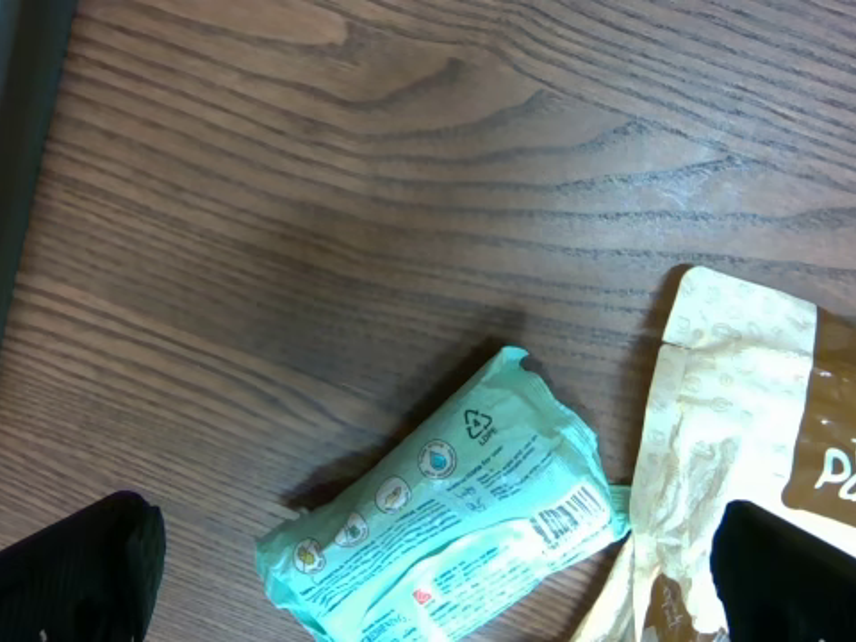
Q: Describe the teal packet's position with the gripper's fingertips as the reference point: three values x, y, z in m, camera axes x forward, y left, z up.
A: (0.098, -0.018, -0.028)
